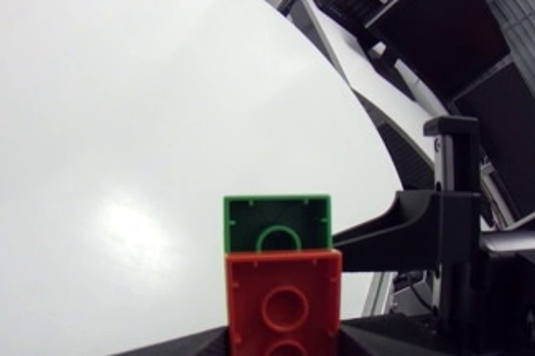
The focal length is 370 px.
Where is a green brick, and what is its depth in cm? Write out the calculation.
Position in the image: (274, 223)
Edge pixels: (226, 224), (330, 224)
Size in the image = 330 − 226 = 104 px
Real size ≈ 3.0 cm
Depth = focal length × real size / size in the image = 370 × 3.0 / 104 = 10.7 cm
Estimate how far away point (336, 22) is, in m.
1.259
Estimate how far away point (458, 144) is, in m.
0.153
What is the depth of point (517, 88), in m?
1.388
